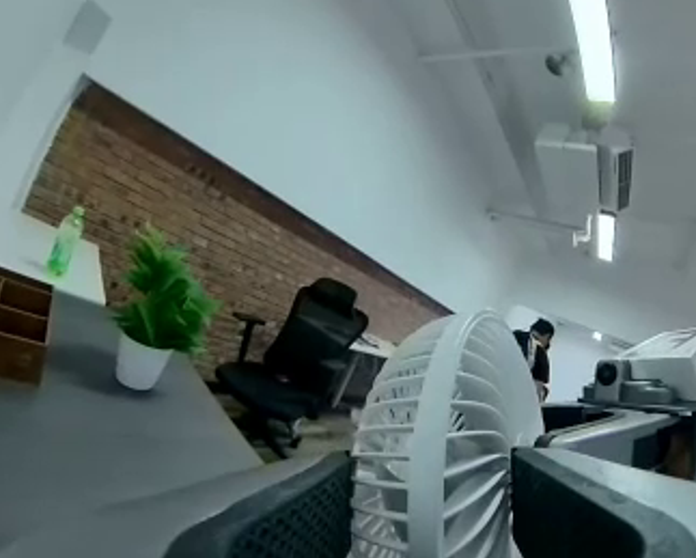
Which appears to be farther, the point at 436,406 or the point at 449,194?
the point at 449,194

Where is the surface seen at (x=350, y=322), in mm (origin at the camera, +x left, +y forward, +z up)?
(-9, 2077, -272)

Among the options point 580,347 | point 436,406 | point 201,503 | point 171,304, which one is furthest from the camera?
point 580,347

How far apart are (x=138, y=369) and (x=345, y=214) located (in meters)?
2.250

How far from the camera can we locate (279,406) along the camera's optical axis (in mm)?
1653

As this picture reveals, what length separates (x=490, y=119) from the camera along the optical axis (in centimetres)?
291.7

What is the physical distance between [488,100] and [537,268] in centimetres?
308.2

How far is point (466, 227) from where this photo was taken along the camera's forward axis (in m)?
3.856

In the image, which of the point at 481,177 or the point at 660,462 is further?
the point at 481,177

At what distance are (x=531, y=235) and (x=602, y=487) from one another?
5180 mm

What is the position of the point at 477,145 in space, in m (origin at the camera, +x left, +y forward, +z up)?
(-1.401, 3.384, 1.551)

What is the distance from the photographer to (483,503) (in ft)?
0.260

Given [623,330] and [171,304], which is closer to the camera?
[171,304]

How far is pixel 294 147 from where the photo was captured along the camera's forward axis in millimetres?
2246

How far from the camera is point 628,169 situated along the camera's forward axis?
2.006 metres

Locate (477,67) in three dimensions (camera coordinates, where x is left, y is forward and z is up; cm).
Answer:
(-100.5, 239.0, 183.5)

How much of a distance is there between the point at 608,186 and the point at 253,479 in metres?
3.269

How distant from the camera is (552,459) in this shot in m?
0.067

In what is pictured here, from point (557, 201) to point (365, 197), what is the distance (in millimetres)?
1996

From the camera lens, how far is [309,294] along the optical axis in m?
2.200

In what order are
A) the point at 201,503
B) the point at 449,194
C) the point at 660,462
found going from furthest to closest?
the point at 449,194, the point at 660,462, the point at 201,503

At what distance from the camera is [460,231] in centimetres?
380.5

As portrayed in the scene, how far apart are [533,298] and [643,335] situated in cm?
179.3
